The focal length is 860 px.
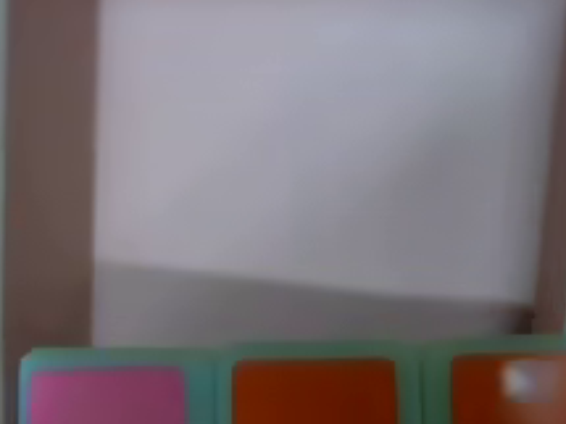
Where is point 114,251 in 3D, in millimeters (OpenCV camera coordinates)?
(-72, 17, 370)

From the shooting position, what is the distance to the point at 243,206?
0.36 meters

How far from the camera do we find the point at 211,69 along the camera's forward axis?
35.5 cm

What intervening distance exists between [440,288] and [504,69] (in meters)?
0.09

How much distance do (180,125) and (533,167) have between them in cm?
14.4

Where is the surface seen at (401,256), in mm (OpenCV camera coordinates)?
(49, 19, 348)

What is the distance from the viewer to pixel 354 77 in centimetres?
34.5

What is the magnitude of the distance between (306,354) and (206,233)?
0.944 feet

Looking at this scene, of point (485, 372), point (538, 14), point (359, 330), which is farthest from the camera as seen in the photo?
point (359, 330)

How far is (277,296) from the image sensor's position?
359mm

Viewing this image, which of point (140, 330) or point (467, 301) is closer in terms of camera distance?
point (467, 301)

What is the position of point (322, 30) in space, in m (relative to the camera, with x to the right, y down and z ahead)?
(0.016, -0.071, 0.346)

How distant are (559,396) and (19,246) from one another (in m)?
0.25

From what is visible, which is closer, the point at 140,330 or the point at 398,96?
the point at 398,96

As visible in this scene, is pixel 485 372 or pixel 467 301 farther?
pixel 467 301

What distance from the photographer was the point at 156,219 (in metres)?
0.36

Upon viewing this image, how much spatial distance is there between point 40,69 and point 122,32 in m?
0.06

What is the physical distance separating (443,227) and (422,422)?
0.902 ft

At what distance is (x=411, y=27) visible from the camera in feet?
1.11

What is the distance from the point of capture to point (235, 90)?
0.35m

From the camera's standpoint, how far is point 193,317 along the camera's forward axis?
0.37 meters

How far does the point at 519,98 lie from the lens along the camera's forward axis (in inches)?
13.14

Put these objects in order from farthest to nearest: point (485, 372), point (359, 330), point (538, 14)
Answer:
1. point (359, 330)
2. point (538, 14)
3. point (485, 372)
